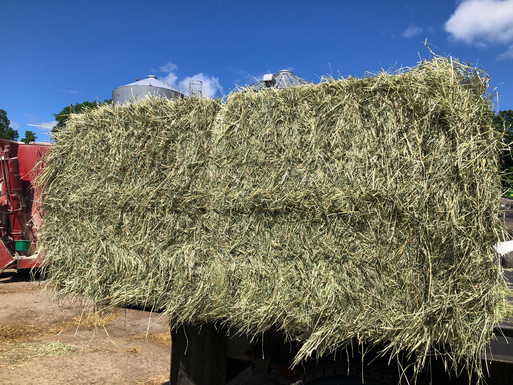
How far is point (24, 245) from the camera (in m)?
7.559
